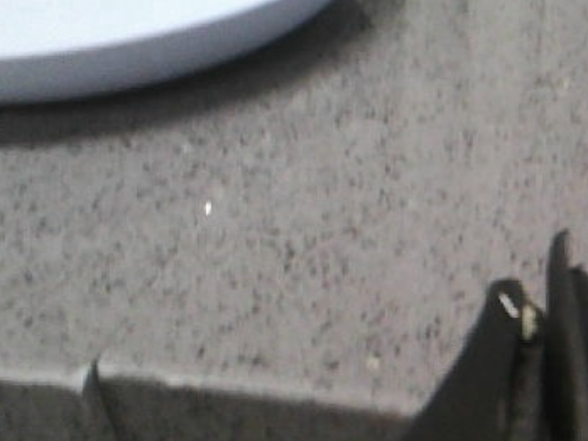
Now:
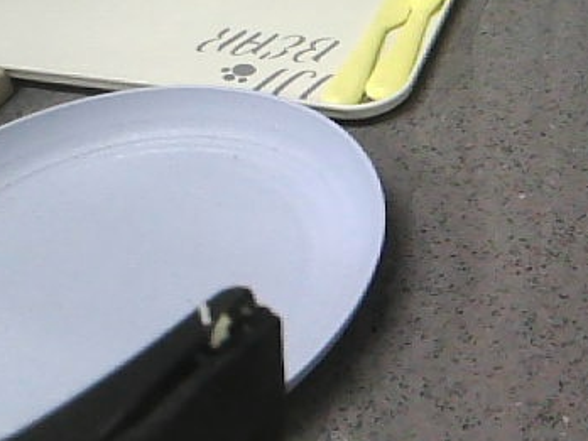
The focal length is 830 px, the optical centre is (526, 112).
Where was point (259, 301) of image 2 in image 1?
on the gripper
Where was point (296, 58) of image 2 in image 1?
out of view
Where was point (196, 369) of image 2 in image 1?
on the gripper
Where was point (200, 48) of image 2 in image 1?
out of view
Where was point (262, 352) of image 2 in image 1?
on the gripper
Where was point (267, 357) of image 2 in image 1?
on the gripper
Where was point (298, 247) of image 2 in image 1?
out of view
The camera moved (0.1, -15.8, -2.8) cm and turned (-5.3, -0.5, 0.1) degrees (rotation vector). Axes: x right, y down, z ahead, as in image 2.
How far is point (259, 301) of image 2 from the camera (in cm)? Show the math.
In image 1: it moves with the camera, so can't triangulate
Depth by eye ≈ 11.0 cm
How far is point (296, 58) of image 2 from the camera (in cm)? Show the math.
In image 1: out of view, so can't triangulate
Depth by eye ≈ 51.7 cm
